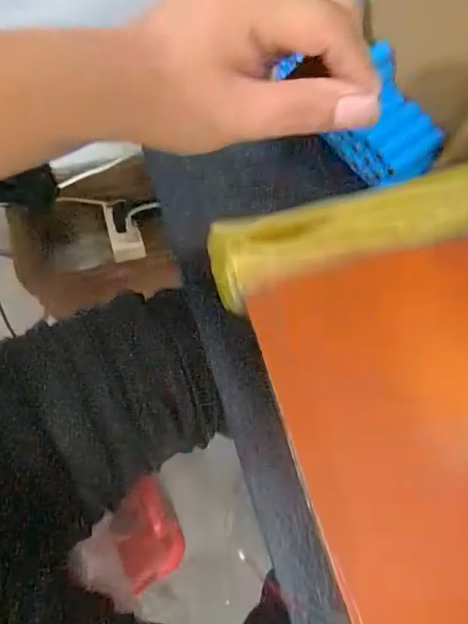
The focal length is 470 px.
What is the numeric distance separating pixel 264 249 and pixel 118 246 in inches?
23.89

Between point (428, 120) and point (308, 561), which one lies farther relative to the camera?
point (428, 120)

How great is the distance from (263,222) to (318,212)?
0.097 ft

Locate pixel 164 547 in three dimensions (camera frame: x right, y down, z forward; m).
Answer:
(-0.123, 0.407, 0.802)

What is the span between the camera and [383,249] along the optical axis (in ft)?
0.800

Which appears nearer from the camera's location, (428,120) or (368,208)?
(368,208)

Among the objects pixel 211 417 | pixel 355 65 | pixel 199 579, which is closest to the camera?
pixel 355 65

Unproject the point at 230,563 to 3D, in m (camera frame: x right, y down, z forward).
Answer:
(-0.009, 0.492, 0.916)

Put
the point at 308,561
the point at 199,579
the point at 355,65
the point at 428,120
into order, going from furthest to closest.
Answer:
the point at 199,579, the point at 428,120, the point at 308,561, the point at 355,65

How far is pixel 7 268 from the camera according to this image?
3.494ft

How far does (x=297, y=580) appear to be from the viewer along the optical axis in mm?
300

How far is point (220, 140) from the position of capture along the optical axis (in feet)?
0.698

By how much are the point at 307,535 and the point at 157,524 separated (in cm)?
58.0

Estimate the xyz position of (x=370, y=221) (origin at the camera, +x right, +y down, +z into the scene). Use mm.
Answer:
(70, -47, 247)

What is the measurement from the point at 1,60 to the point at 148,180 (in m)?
0.690

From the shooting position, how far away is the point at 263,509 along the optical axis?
320 millimetres

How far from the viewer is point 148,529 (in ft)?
2.595

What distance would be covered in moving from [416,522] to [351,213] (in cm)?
15.8

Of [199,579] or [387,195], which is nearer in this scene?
[387,195]

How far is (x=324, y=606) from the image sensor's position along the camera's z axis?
29.5 cm

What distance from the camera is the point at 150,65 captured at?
0.654 feet

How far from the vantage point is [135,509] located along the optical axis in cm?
79.6
